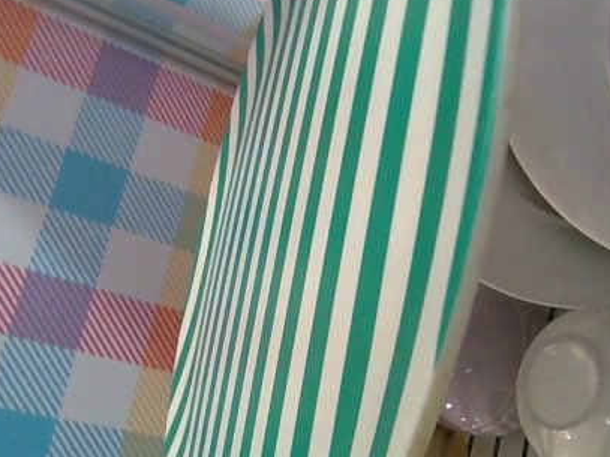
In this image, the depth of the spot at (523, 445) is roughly 15.6 in.
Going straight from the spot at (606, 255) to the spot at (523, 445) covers 6.5 in.
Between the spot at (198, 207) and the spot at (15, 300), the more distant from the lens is the spot at (198, 207).
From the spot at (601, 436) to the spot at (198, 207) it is 27.0 in.
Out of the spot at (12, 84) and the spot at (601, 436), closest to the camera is the spot at (601, 436).
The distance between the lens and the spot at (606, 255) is 11.8 in.
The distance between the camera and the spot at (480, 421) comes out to 14.9 in.
